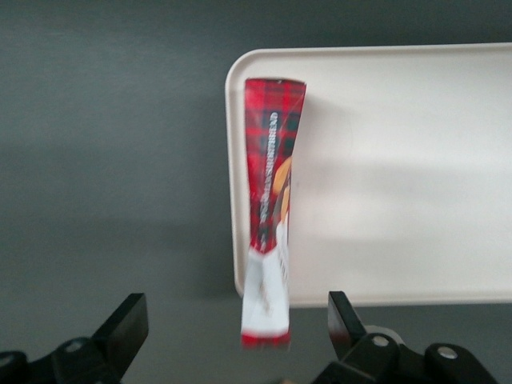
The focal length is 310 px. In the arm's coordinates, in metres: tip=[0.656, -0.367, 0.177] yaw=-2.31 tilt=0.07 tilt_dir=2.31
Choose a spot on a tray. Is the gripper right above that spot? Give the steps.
Tray: pixel (400, 160)
Spot straight below the gripper: (246, 209)
Gap right in the image ≈ 0.158 m
Gap up in the image ≈ 0.049 m
Image right, in the arm's axes = (cos(yaw), sin(yaw)) = (cos(-2.31), sin(-2.31)) = (-0.674, -0.739)
Image up, in the arm's axes = (-sin(yaw), cos(yaw)) = (0.739, -0.674)
Move = gap right · image right + gap up · image up = 0.158 · (-0.674, -0.739) + 0.049 · (0.739, -0.674) = (-0.070, -0.150) m
Target = tip + move = (0.656, -0.367) + (-0.070, -0.150) = (0.586, -0.517) m
Length of the move = √((-0.070)² + (-0.150)²) = 0.166 m
Lined up (within 0.02 m)? 0.166 ≥ 0.02, so no
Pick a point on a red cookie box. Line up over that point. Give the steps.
Red cookie box: pixel (268, 176)
Spot straight below the gripper: (246, 209)
Gap right in the image ≈ 0.019 m
Gap up in the image ≈ 0.051 m
Image right, in the arm's axes = (cos(yaw), sin(yaw)) = (cos(-2.31), sin(-2.31)) = (-0.674, -0.739)
Image up, in the arm's axes = (-sin(yaw), cos(yaw)) = (0.739, -0.674)
Move = gap right · image right + gap up · image up = 0.019 · (-0.674, -0.739) + 0.051 · (0.739, -0.674) = (0.025, -0.048) m
Target = tip + move = (0.656, -0.367) + (0.025, -0.048) = (0.681, -0.415) m
Length of the move = √(0.025² + (-0.048)²) = 0.054 m
Lined up to begin with (within 0.02 m)? 0.054 ≥ 0.02, so no
